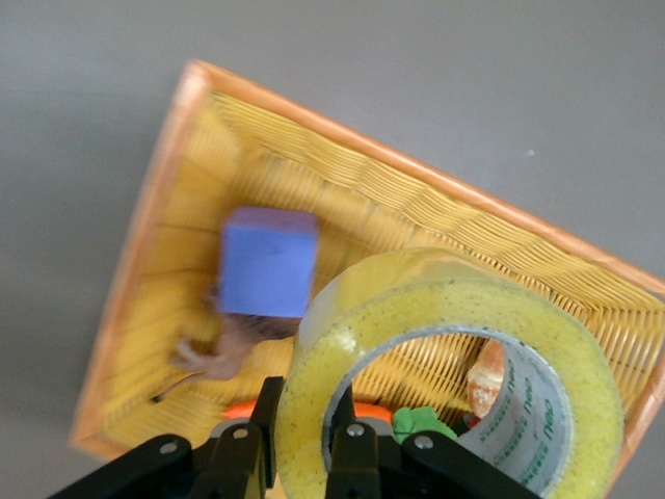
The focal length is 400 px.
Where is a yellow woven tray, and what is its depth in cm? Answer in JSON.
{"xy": [236, 145], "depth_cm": 29.3}
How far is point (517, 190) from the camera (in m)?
0.330
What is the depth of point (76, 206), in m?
0.319
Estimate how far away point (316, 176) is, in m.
0.314
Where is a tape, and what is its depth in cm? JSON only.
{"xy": [551, 431], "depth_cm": 12.8}
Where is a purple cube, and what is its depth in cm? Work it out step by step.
Position in the image: (268, 243)
Endpoints: (263, 314), (272, 209)
Apparent size = √((272 − 263)² + (314 − 209)²) = 105 px
Physical size ≈ 7.4 cm
Distance = focal length × physical size / apparent size = 400 × 7.4 / 105 = 28.2 cm
